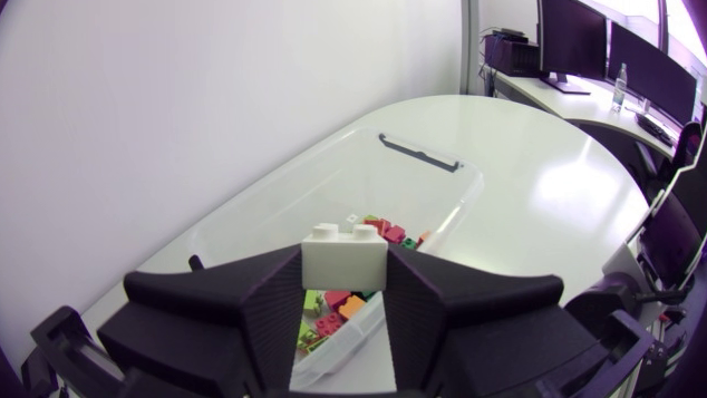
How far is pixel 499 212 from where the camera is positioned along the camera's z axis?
426 mm

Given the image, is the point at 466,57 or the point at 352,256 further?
the point at 466,57

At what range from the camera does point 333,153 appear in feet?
1.063

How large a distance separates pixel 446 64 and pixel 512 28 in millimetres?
942

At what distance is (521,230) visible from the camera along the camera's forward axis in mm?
387

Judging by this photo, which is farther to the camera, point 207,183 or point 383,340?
point 207,183

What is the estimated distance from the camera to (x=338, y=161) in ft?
1.092

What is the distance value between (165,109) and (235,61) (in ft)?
0.578

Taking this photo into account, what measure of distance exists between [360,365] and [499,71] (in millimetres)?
1455

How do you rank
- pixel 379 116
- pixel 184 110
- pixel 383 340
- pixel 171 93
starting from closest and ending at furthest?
pixel 383 340 < pixel 171 93 < pixel 184 110 < pixel 379 116

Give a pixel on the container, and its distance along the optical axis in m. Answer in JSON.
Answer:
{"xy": [426, 161], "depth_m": 0.307}

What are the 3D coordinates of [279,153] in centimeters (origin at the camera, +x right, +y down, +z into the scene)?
(-19.0, -11.6, 62.0)

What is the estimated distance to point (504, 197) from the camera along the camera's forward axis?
451 mm

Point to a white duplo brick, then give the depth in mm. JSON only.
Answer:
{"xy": [345, 255], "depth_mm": 92}

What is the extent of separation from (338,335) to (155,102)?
1.572 ft

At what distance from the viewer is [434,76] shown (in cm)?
109.6

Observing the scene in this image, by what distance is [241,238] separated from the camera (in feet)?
0.871

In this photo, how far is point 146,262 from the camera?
0.409 m

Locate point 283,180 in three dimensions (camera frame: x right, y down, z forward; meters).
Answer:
(-0.081, -0.021, 0.284)
